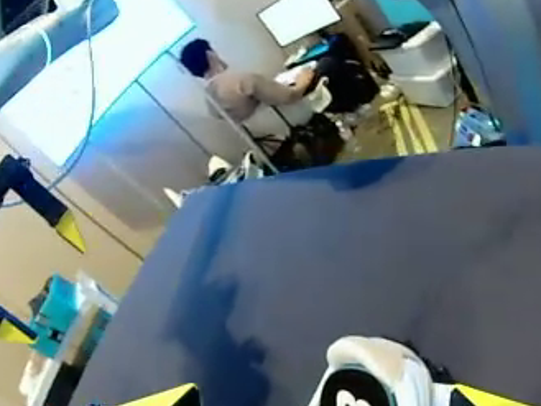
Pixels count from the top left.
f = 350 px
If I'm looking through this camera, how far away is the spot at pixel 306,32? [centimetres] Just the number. 238.9
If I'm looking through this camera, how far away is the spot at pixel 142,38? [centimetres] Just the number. 157.0
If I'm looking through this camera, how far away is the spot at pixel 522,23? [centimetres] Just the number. 44.4
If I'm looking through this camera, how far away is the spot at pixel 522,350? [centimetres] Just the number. 21.4
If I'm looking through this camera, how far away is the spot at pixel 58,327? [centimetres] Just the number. 130.1
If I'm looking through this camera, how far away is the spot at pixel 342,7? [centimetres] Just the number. 249.2
